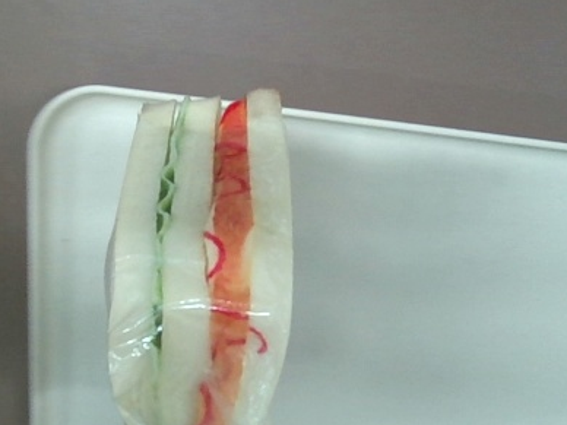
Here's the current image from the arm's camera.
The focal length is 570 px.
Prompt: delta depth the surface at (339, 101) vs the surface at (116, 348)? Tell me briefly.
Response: by 13.8 centimetres

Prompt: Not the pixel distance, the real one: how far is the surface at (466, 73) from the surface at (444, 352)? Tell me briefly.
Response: About 14.9 centimetres.

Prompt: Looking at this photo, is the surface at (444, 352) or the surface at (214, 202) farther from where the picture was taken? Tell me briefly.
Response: The surface at (444, 352).

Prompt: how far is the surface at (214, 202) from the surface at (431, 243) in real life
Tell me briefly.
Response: Roughly 16.8 centimetres in a straight line.

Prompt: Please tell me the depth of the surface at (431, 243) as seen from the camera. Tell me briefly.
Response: About 30.3 centimetres.

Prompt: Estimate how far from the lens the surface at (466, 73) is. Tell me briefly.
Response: Roughly 28.4 centimetres.

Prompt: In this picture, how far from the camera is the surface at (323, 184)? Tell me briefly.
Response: Roughly 29.1 centimetres.

